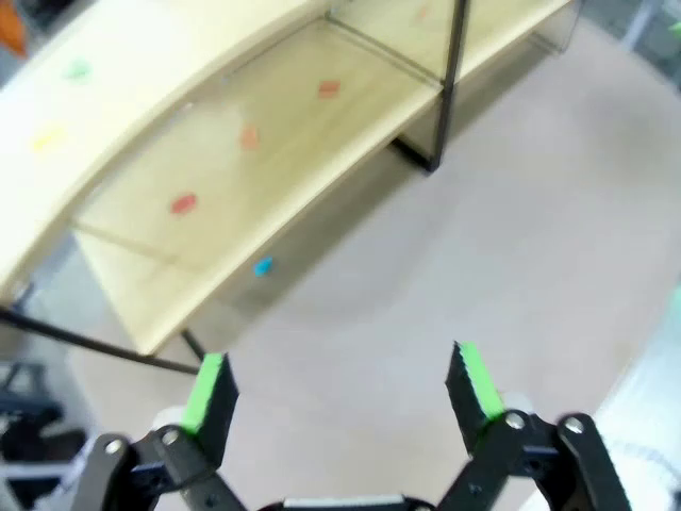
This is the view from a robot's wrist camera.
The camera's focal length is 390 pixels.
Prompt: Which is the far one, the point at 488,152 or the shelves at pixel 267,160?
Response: The more distant is the point at 488,152.

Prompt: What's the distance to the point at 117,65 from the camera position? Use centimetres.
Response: About 18.4 cm.

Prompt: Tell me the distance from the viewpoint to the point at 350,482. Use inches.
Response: Approximately 16.0 in.

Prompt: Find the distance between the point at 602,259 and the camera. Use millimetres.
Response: 456 mm.

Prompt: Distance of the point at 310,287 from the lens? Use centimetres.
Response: Looks like 49.1 cm.

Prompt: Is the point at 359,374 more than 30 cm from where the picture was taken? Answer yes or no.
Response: yes

